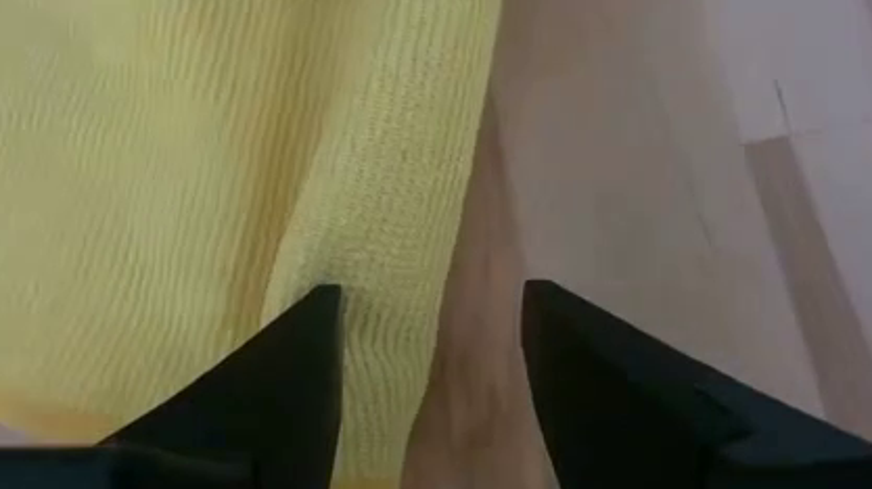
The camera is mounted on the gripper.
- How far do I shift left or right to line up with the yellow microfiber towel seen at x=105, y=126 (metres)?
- Just about 0.062 metres to the left.
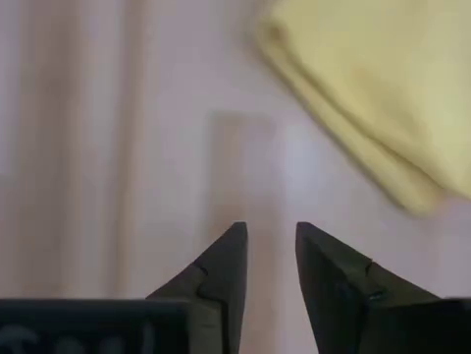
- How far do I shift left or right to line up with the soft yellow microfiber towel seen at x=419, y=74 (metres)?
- Just about 0.098 metres to the right.
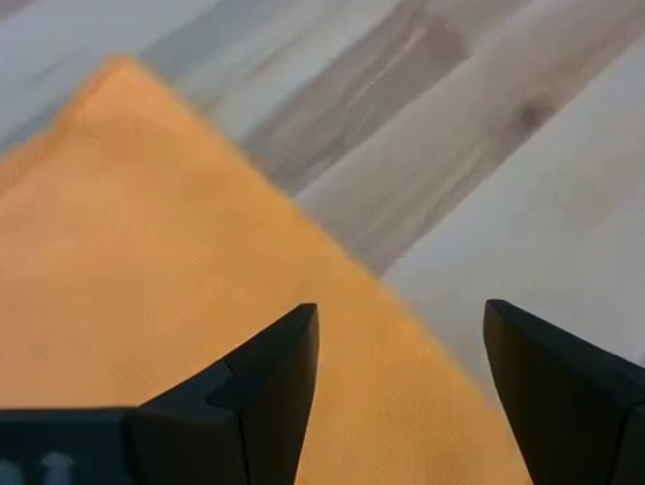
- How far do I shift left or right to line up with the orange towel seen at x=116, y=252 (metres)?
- Just about 0.094 metres to the left.
